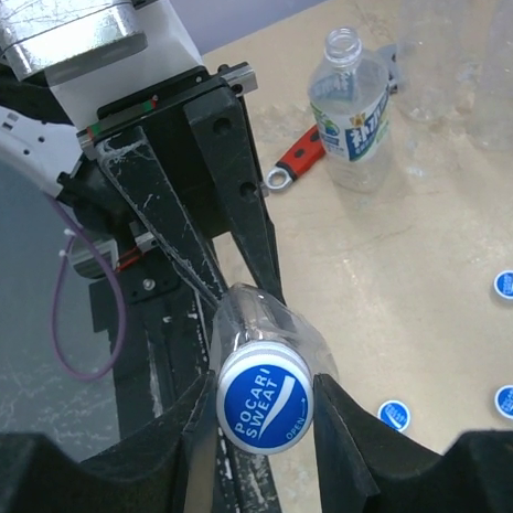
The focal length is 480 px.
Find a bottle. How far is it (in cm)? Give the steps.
Pixel: (349, 87)
Edges: (313, 112), (387, 108)
Span in the image = sqrt((387 - 313)^2 + (112 - 108)^2) = 74 px
Real span ≈ 6.9 cm
Distance from the camera = focal length * real span / span in the image = 480 * 6.9 / 74 = 44.8 cm
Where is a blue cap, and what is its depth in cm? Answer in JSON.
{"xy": [511, 399], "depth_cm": 41.6}
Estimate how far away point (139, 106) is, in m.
0.20
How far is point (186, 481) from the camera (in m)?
0.07
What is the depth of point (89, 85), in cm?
18.8
